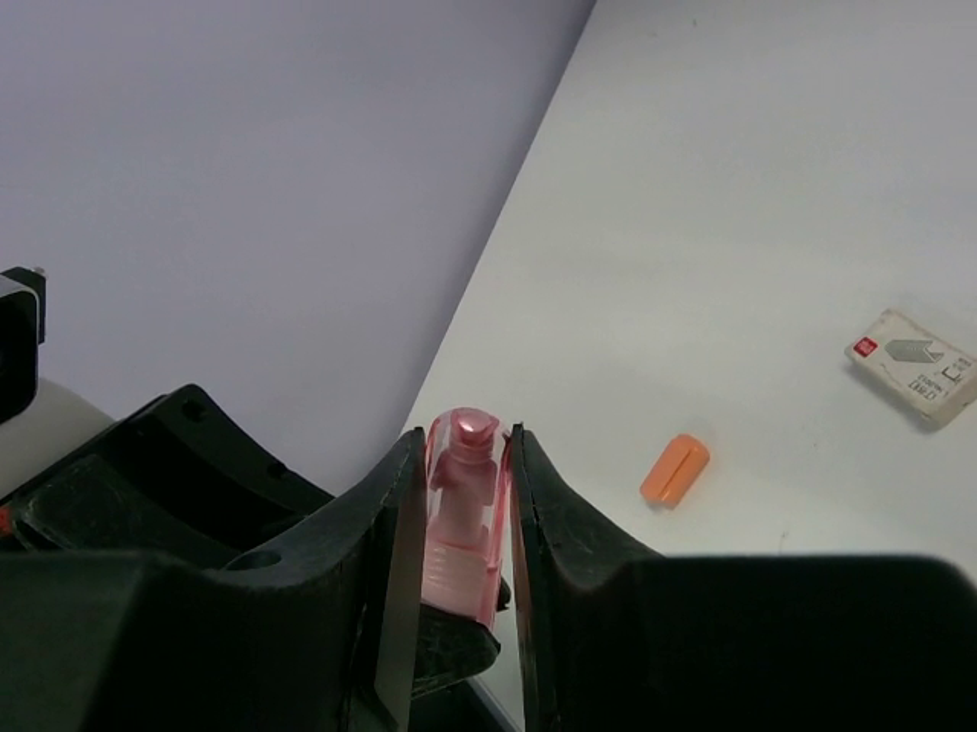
Question: For a two-finger grasp, how wide is the orange highlighter at (683, 458)? Report lengths in centimetres. A rough figure will do. Tell me briefly.
Answer: About 2cm across.

Question: Which is the more faraway one, the pink highlighter at (466, 438) or the eraser at (924, 372)? Tell me briefly.
Answer: Looks like the eraser.

Question: What is the true length of the orange highlighter at (683, 458), not its size in pixels? Report lengths in centimetres. A rough figure will do. Tell me briefly.
Answer: 5cm, roughly.

